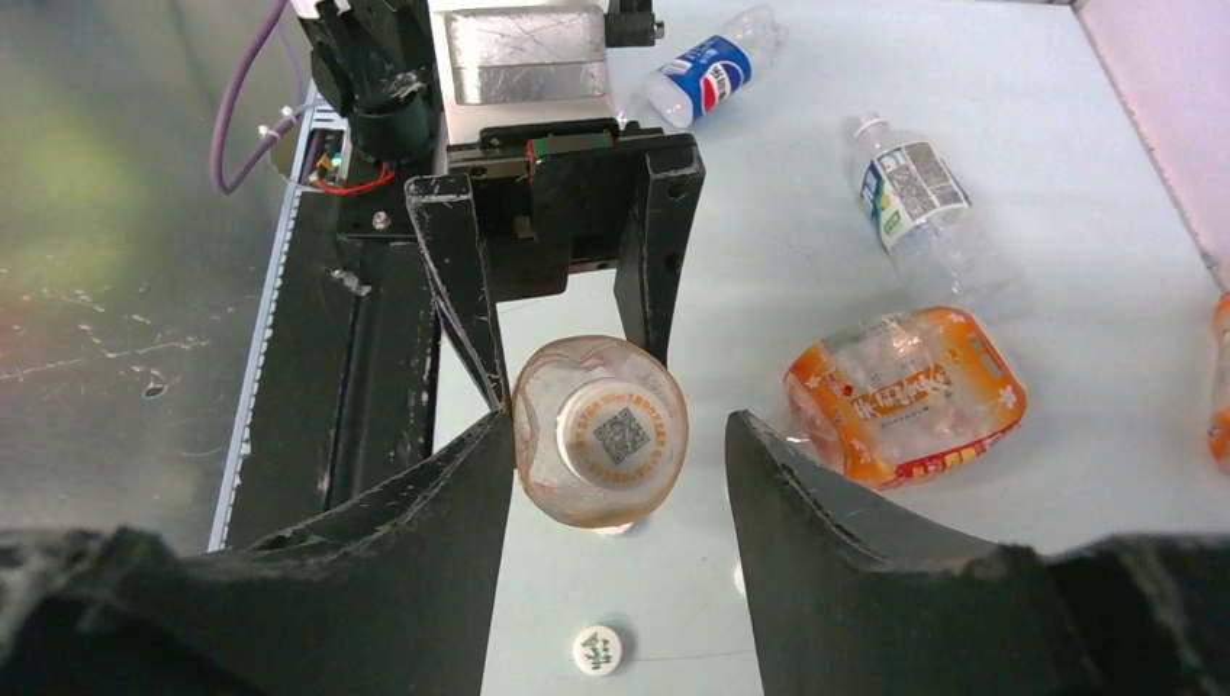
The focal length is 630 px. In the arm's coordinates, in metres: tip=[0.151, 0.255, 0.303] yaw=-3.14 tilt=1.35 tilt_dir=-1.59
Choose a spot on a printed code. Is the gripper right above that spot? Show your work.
Printed code: at (621, 434)
Where the gripper would land: (611, 445)
Error right in the image ≈ 0.003 m
Error up in the image ≈ 0.003 m
Image right, in the arm's axes = (cos(yaw), sin(yaw)) = (cos(-3.14), sin(-3.14)) = (-1.000, -0.002)
Image up, in the arm's axes = (-sin(yaw), cos(yaw)) = (0.002, -1.000)
Move = error right · image right + error up · image up = 0.003 · (-1.000, -0.002) + 0.003 · (0.002, -1.000) = (-0.003, -0.003) m
New position = tip + move = (0.151, 0.255) + (-0.003, -0.003) = (0.148, 0.252) m
Length of the move = √((-0.003)² + (-0.003)²) = 0.004 m
Lined up (within 0.02 m)? 0.004 < 0.02, so yes
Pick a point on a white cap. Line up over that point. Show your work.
White cap: at (595, 645)
Where the gripper would land: (611, 445)
Error right in the image ≈ 0.014 m, after correcting for the viewing angle (in raw pixels, the point is left of the landing spot)
Error up in the image ≈ -0.043 m
Image right, in the arm's axes = (cos(yaw), sin(yaw)) = (cos(-3.14), sin(-3.14)) = (-1.000, -0.002)
Image up, in the arm's axes = (-sin(yaw), cos(yaw)) = (0.002, -1.000)
Move = error right · image right + error up · image up = 0.014 · (-1.000, -0.002) + (-0.043) · (0.002, -1.000) = (-0.014, 0.043) m
New position = tip + move = (0.151, 0.255) + (-0.014, 0.043) = (0.137, 0.298) m
Length of the move = √((-0.014)² + 0.043²) = 0.045 m
Already lined up (within 0.02 m)? 0.045 ≥ 0.02, so no
